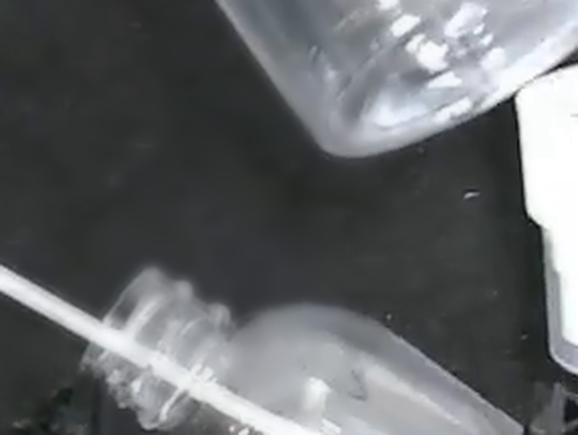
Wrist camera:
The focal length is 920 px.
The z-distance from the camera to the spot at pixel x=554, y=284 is 133 mm.
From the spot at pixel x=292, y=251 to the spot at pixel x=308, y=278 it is 5 mm.
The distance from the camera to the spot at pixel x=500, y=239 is 140 mm.
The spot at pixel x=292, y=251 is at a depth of 139 mm.
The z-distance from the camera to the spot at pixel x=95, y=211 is 134 mm.
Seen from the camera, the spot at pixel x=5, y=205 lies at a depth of 133 mm.
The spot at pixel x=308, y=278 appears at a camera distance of 141 mm.
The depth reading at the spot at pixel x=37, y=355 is 142 mm.
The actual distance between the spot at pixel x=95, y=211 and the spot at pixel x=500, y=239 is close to 60 mm.
